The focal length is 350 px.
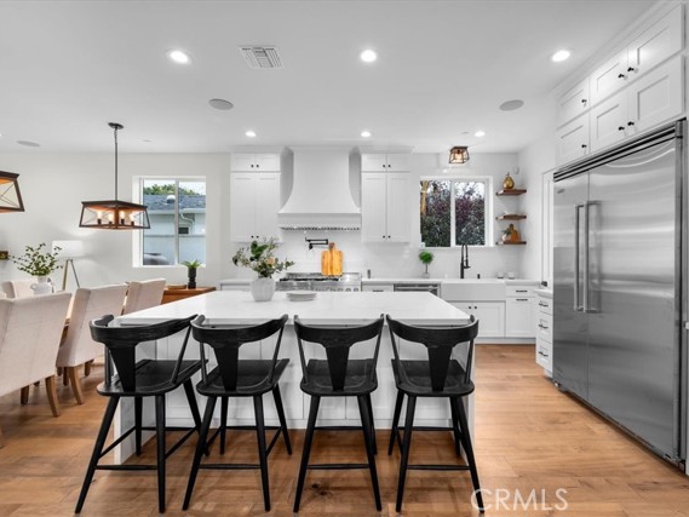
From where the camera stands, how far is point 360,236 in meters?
5.46

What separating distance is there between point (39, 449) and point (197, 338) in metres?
1.69

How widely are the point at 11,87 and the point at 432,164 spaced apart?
16.4 ft

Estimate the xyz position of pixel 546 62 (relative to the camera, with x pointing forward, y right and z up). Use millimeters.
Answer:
(2788, 1664, 1611)

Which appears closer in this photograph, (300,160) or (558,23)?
(558,23)

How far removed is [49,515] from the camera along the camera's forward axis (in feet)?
5.83

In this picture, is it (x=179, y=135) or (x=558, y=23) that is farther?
(x=179, y=135)

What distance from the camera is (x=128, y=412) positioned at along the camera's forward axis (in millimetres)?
2277

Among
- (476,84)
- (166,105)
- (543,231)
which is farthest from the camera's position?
(543,231)

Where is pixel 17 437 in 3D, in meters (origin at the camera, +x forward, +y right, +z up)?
(2.54, -2.26, -1.24)

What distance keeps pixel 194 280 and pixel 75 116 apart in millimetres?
2462

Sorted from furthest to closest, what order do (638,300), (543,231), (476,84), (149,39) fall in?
(543,231)
(476,84)
(149,39)
(638,300)

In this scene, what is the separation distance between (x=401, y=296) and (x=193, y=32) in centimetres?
250

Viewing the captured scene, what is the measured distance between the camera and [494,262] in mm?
5428

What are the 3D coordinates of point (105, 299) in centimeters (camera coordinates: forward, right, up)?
(321, -211, -36)

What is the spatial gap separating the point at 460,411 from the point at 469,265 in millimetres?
3991

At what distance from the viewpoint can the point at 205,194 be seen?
5.73 meters

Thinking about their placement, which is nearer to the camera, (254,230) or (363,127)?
(363,127)

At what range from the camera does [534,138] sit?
4.68 meters

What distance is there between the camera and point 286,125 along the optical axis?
4324 mm

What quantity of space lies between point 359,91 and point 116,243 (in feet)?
15.3

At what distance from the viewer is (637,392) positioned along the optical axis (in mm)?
2199

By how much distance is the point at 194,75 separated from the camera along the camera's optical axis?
3.14m
